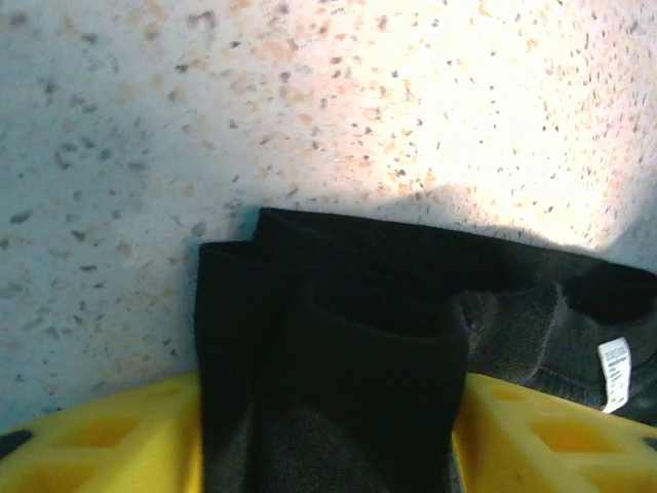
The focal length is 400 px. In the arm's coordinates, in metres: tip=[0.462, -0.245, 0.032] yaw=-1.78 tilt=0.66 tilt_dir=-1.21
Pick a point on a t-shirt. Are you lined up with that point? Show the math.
T-shirt: pixel (359, 339)
Spot straight below the gripper: (333, 392)
Gap right in the picture ≈ -0.003 m
Gap up in the picture ≈ 0.019 m
Picture right, in the arm's axes = (cos(yaw), sin(yaw)) = (cos(-1.78), sin(-1.78)) = (-0.208, -0.978)
Picture up, in the arm's axes = (-sin(yaw), cos(yaw)) = (0.978, -0.208)
Move = gap right × picture right + gap up × picture up = -0.003 × (-0.208, -0.978) + 0.019 × (0.978, -0.208) = (0.019, -0.001) m
Target = tip + move = (0.462, -0.245) + (0.019, -0.001) = (0.481, -0.246) m
Distance to move = √(0.019² + (-0.001)²) = 0.019 m
Lined up (within 0.02 m)? 0.019 < 0.02, so yes
